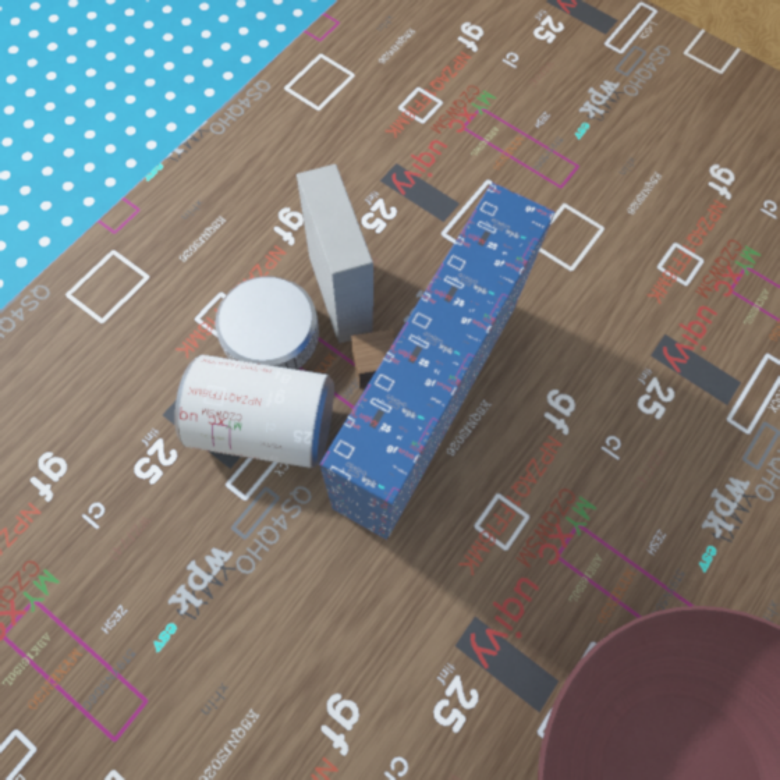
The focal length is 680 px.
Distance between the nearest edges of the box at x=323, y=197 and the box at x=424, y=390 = 4.9 cm
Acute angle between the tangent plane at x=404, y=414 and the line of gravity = 90°
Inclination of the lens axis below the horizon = 70°
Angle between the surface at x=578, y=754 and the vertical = 55°
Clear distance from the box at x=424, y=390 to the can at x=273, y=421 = 2.3 cm
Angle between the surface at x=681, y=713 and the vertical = 90°
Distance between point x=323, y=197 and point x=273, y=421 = 17.3 cm
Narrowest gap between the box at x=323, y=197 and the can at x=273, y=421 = 4.8 cm
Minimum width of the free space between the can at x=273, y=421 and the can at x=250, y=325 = 0.4 cm
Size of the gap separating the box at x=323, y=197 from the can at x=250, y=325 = 1.2 cm
